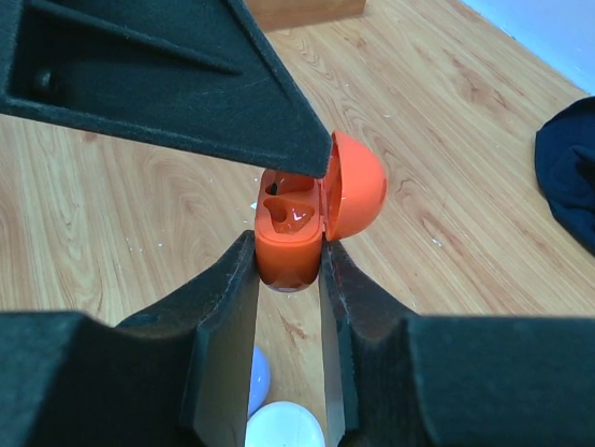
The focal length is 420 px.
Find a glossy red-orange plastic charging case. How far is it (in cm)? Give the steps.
Position in the image: (338, 203)
Endpoints: (257, 259), (366, 147)
Size in pixels = sqrt((366 - 257)^2 + (259 - 147)^2) = 156 px
Real size ≈ 4.6 cm
Distance = focal length * real size / size in pixels = 420 * 4.6 / 156 = 12.4 cm
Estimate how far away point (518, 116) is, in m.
0.499
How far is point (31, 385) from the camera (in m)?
0.031
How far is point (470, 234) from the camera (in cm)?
37.5
